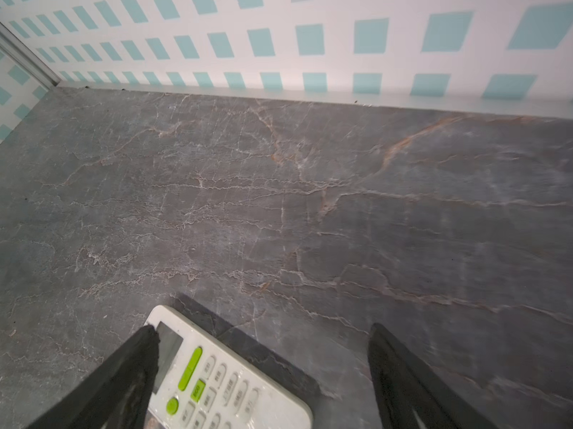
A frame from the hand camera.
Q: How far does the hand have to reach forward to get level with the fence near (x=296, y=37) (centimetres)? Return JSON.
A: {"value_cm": 24.7}
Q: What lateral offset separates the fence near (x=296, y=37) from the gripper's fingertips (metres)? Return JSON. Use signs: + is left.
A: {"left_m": -0.040}
